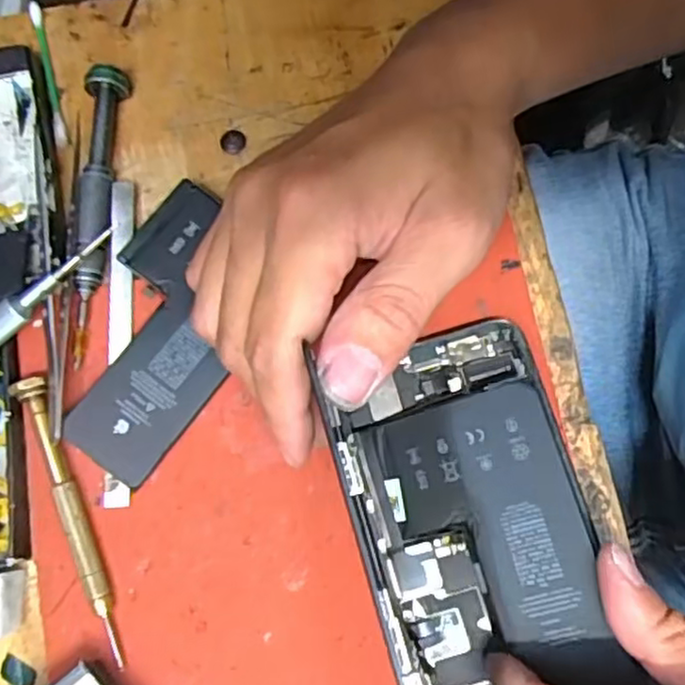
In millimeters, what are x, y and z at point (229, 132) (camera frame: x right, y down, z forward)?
(-48, -90, 297)

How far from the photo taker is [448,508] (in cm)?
24.8

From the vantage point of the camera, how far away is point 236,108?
0.299 metres

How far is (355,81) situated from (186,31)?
0.078 m

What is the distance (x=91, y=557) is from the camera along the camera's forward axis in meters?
0.253

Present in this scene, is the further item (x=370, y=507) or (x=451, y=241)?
(x=370, y=507)

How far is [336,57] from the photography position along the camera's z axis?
304 millimetres

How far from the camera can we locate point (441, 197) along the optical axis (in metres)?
0.205

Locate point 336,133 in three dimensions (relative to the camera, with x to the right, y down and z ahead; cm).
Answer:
(-0.2, -6.4, 21.4)

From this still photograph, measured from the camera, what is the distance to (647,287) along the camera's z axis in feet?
1.344

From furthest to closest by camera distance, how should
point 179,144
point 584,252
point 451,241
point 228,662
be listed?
point 584,252
point 179,144
point 228,662
point 451,241

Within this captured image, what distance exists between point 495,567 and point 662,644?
2.17 inches

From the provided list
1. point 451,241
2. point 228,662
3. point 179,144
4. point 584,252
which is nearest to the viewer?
point 451,241

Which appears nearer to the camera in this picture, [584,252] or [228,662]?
[228,662]

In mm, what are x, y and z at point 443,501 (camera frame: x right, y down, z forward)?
(36, 57, 249)

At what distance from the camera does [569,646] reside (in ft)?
0.749

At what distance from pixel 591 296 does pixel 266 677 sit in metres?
0.271

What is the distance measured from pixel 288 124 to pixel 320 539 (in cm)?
17.2

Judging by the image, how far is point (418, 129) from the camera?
0.694ft

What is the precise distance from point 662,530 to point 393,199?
1.080 ft

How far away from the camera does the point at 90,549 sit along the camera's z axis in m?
0.253

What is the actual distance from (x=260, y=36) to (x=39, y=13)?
0.098 metres

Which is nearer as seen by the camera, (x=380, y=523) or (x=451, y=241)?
(x=451, y=241)
